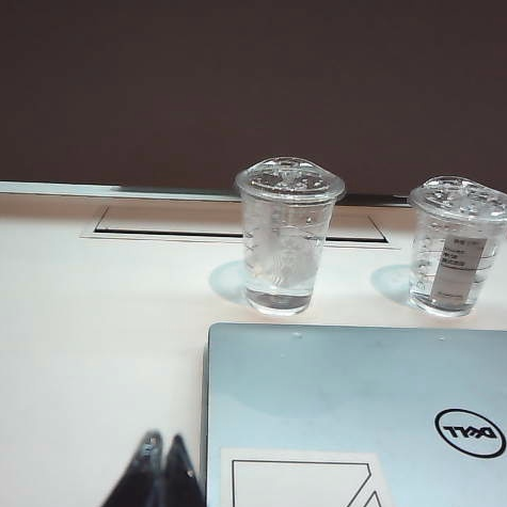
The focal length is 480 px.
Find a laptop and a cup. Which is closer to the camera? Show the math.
Laptop: at (354, 418), depth ≈ 31.1 cm
Cup: at (290, 194), depth ≈ 39.7 cm
Comparison: 31.1 < 39.7
Answer: laptop
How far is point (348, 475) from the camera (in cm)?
27.2
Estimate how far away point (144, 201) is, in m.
0.73
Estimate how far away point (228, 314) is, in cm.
45.5
